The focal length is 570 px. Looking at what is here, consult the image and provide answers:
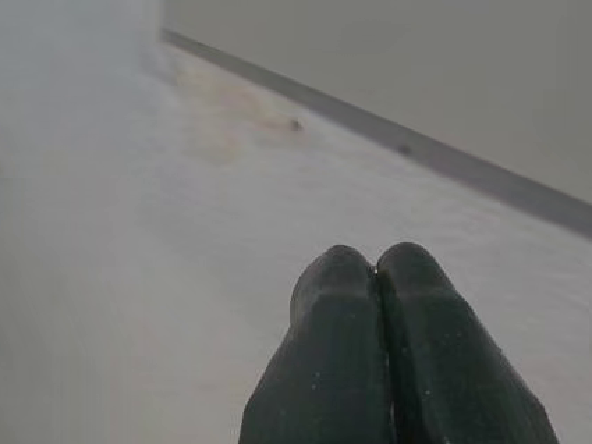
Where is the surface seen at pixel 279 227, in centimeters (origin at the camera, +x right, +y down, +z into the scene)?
(-0.7, 0.2, 23.7)

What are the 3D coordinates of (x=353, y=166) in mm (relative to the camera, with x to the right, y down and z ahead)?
(21, -20, 203)

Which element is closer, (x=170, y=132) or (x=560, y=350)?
(x=560, y=350)

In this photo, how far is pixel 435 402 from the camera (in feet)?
0.194

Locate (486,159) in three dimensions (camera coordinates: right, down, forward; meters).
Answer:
(0.058, -0.019, 0.168)

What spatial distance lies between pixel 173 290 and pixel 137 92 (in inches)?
4.02

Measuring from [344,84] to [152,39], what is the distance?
0.357ft

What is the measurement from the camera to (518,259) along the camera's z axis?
0.559 ft

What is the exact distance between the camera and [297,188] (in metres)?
0.225

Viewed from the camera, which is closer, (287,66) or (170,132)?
(287,66)

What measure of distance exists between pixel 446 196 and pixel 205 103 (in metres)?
0.118

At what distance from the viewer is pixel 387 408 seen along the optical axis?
0.061 m

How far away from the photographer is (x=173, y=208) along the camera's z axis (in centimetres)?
28.2

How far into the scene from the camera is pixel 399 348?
6.8 centimetres

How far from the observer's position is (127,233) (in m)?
0.317

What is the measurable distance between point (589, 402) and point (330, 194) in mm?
111

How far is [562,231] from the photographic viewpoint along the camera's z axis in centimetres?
15.9

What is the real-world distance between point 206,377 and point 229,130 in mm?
138

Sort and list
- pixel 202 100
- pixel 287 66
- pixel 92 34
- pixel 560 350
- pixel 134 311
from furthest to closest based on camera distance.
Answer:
pixel 134 311, pixel 92 34, pixel 202 100, pixel 287 66, pixel 560 350

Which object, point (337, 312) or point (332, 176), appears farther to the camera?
point (332, 176)

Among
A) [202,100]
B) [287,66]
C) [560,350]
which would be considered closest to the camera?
[560,350]

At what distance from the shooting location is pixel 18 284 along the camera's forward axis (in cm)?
44.7

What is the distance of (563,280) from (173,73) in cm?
18.2
